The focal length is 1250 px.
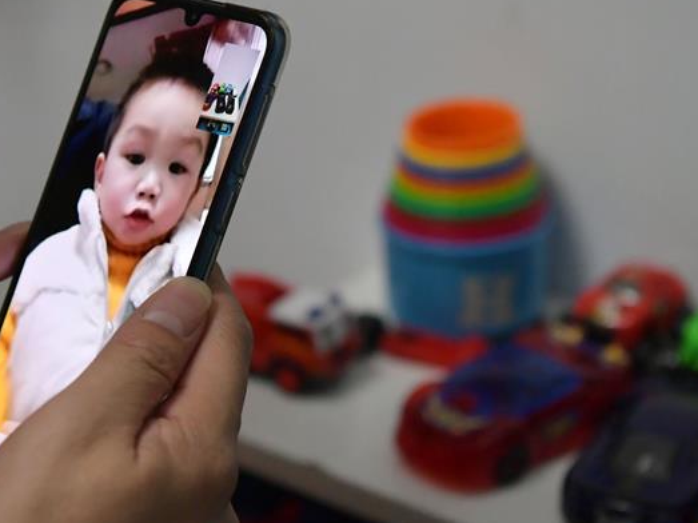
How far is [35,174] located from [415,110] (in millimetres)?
366

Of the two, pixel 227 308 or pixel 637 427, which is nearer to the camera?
pixel 227 308

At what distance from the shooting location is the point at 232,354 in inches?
14.9

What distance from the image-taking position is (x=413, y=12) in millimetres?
736

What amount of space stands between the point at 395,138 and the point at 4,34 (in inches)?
11.9

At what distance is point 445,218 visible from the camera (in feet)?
2.40

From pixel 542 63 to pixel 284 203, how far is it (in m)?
0.17

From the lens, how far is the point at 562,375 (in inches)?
27.5

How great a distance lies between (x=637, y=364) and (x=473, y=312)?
0.10 meters

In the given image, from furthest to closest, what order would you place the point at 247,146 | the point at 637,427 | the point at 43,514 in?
the point at 637,427 > the point at 247,146 > the point at 43,514

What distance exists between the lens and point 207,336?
0.38 m

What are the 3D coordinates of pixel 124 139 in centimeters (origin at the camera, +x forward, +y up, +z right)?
(40, 4, -7)

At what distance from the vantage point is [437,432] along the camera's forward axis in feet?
2.17

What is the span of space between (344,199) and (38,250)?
0.40 meters

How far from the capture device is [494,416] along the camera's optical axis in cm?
67

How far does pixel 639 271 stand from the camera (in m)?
0.75

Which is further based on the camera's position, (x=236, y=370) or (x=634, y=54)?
(x=634, y=54)

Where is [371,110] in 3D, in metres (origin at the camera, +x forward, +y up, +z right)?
(0.77, 0.09, 0.01)

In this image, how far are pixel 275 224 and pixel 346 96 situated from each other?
0.29 ft

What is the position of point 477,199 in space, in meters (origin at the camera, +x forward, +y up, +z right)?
(0.73, 0.04, 0.07)

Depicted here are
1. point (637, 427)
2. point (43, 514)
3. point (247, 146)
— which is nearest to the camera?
point (43, 514)

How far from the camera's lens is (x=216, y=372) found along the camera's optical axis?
1.21ft

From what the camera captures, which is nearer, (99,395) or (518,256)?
(99,395)
